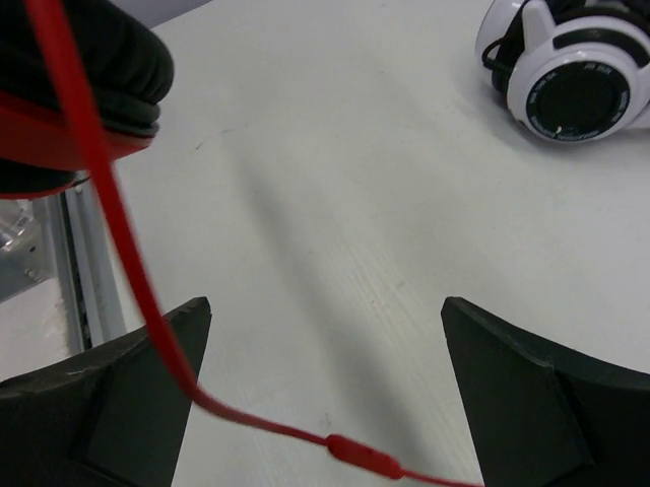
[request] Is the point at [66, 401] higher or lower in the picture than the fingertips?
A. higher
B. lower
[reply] B. lower
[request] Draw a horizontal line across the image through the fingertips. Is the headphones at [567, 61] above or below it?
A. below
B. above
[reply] B. above
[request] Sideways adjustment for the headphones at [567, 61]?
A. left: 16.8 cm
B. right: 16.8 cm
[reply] B. right: 16.8 cm
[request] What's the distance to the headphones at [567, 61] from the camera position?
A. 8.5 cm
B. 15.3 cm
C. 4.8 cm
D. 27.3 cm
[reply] D. 27.3 cm
